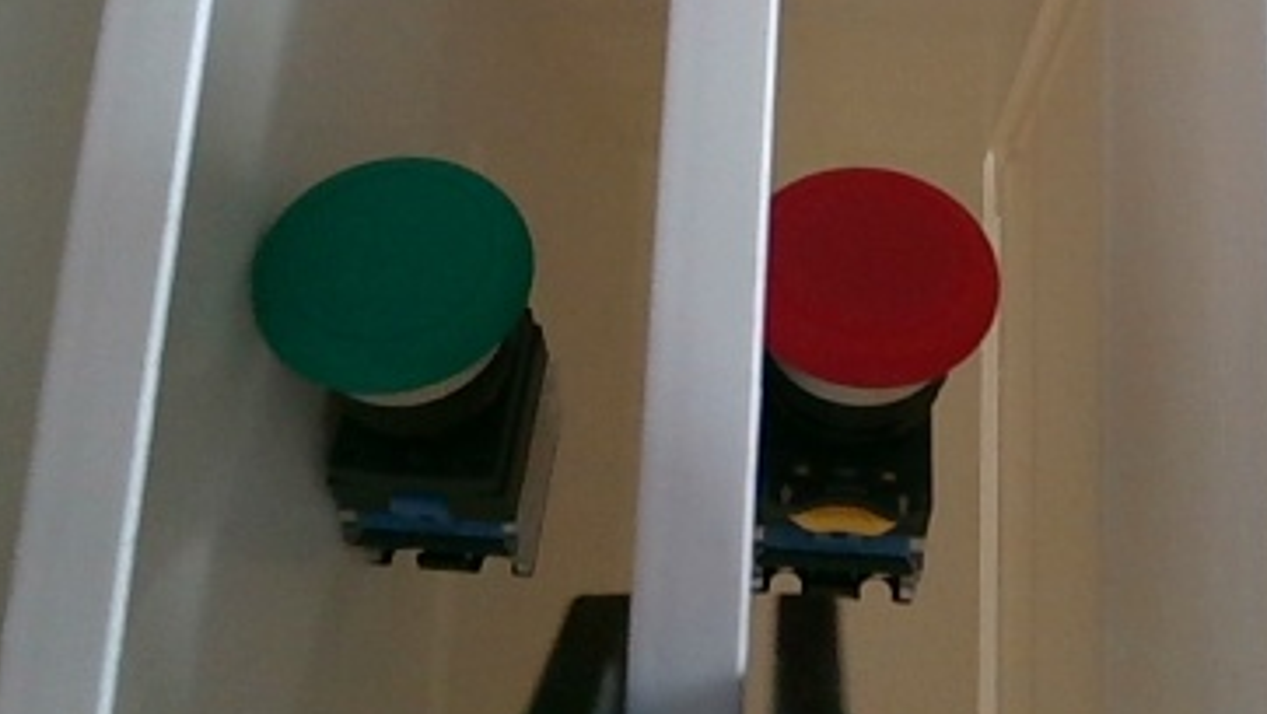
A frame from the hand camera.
To spot the red-capped button near x=880, y=267 near the end of an edge-to-edge sweep of the photo, should the sweep begin at the left or right edge? Left.
If this photo were rotated 360 degrees, which side would the red-capped button near x=880, y=267 be on, right or left? Right.
